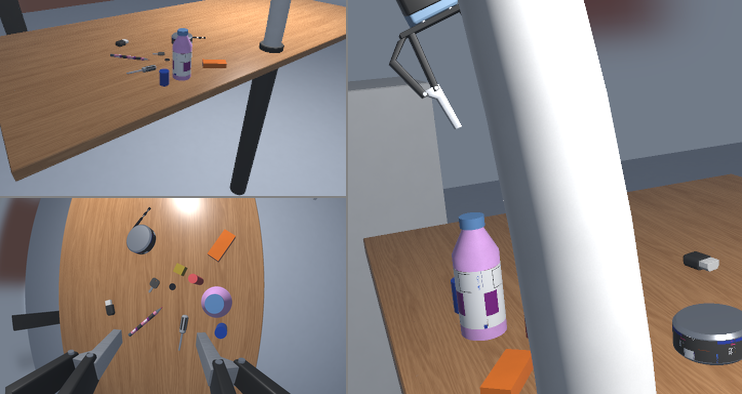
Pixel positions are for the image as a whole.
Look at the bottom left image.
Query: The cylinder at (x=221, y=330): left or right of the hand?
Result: right
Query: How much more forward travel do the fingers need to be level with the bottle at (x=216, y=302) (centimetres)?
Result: 9.7
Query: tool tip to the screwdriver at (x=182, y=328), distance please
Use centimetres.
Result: 25.6
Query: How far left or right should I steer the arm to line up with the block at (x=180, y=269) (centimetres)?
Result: right 3.3
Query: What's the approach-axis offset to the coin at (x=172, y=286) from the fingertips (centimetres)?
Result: 28.0
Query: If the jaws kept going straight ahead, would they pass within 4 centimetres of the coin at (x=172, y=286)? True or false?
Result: True.
